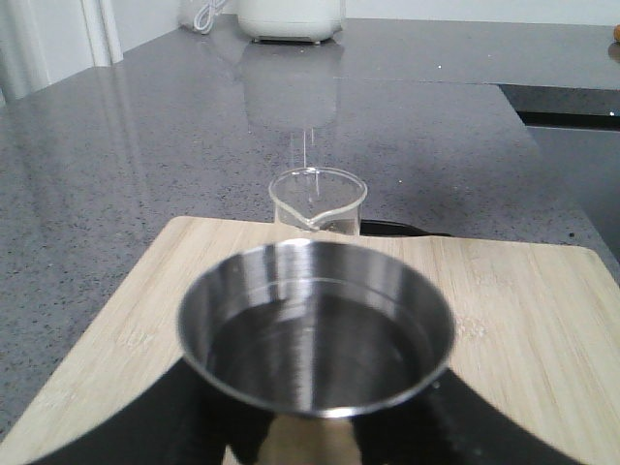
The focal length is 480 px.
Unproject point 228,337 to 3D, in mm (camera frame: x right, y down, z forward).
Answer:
(-21, 32, 122)

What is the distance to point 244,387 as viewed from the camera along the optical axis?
12.1cm

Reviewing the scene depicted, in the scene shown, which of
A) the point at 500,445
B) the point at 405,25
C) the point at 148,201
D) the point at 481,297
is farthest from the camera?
the point at 405,25

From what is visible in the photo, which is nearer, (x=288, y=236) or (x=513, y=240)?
(x=288, y=236)

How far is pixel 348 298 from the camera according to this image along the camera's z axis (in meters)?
0.127

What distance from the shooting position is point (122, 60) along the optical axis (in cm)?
78.2

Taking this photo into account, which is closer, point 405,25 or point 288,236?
point 288,236

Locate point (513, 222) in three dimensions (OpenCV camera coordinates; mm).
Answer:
(157, 7, 370)

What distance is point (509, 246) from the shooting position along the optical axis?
30.5cm

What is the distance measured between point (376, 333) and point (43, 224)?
0.312 metres

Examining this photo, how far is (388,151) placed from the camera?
1.597 feet

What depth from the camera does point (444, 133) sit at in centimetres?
53.3

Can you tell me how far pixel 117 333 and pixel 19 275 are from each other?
11.1 cm

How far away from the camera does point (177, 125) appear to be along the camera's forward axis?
1.751 ft

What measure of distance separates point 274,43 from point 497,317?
0.798 meters

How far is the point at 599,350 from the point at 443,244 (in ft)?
0.341

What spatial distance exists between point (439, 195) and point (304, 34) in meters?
0.589

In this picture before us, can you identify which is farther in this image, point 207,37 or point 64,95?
point 207,37

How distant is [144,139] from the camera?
49.8 cm

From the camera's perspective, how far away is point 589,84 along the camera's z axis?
0.715 m

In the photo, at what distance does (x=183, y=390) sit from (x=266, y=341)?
0.163 feet

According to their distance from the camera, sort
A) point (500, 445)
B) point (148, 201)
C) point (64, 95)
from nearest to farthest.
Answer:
point (500, 445) < point (148, 201) < point (64, 95)

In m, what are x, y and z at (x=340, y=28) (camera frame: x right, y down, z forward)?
(0.059, -0.364, 0.946)
